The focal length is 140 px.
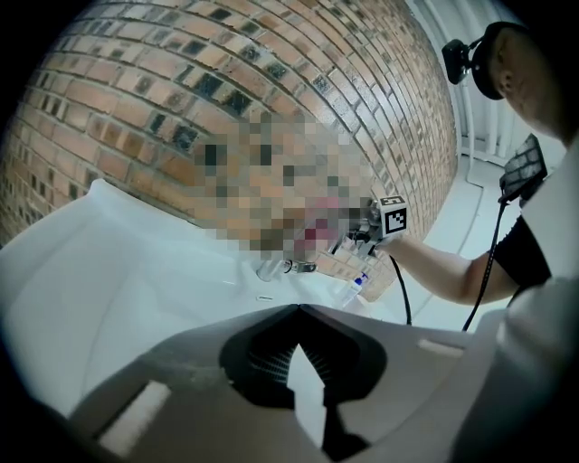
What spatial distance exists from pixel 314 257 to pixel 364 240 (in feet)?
0.760

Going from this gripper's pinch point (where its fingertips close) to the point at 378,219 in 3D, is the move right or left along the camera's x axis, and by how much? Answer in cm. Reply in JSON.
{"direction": "right", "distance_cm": 18.0}

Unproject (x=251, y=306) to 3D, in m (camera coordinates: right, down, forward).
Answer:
(-0.099, 0.173, 0.298)

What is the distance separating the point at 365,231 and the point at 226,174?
34.2cm

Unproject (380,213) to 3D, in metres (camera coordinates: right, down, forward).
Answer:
(0.182, -0.042, 0.253)

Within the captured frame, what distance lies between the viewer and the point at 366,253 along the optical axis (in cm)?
33.4

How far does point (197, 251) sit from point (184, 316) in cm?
14.7

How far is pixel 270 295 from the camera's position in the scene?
0.352 metres

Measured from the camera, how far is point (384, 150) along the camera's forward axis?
1.309 feet

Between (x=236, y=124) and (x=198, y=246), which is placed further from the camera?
(x=198, y=246)

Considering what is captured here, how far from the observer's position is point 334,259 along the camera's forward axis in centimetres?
57.0

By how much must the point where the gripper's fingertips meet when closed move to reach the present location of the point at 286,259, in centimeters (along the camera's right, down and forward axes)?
(-2.4, 1.9, 26.6)

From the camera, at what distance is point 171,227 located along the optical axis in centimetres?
25.6

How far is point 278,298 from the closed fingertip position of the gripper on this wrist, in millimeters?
285

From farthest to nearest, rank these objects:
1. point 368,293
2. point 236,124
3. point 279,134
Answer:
1. point 368,293
2. point 279,134
3. point 236,124

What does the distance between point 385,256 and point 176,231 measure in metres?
1.017

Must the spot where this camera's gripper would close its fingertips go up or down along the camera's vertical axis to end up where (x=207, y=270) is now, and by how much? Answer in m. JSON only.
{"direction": "down", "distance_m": 0.030}

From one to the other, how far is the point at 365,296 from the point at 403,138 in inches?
42.01

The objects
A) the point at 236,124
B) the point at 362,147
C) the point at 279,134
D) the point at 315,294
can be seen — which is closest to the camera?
the point at 236,124

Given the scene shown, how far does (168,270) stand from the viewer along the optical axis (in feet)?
0.701

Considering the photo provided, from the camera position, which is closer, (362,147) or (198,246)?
(198,246)

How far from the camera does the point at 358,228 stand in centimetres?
29.0

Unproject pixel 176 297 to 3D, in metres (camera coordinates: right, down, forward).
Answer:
(-0.217, 0.119, 0.199)

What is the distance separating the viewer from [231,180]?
28.6cm

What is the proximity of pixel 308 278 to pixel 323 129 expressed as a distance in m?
0.497

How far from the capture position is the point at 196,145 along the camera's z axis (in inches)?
8.74

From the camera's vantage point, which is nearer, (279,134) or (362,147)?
(279,134)
